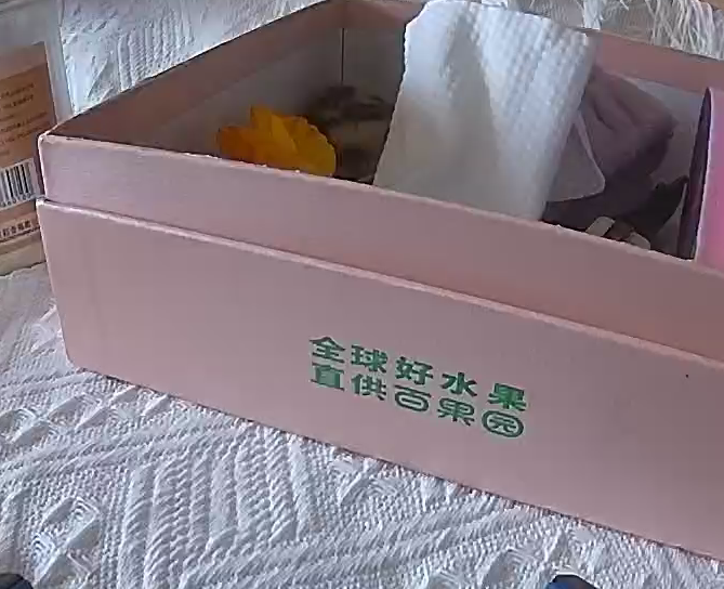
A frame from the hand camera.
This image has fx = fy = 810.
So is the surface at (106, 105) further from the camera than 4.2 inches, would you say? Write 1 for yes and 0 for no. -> 1
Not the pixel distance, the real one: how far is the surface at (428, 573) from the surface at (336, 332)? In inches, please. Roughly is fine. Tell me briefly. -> Looks like 2 inches.
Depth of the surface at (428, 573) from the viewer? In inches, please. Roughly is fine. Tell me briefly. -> Close to 6 inches.
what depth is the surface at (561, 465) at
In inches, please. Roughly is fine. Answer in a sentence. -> The camera is 6 inches from the surface at (561, 465).
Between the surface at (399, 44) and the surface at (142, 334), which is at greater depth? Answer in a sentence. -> That would be the surface at (399, 44).
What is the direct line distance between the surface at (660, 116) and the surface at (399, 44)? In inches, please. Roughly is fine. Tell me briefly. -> Looks like 5 inches.
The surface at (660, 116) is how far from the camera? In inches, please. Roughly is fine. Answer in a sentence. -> The surface at (660, 116) sits about 10 inches away.
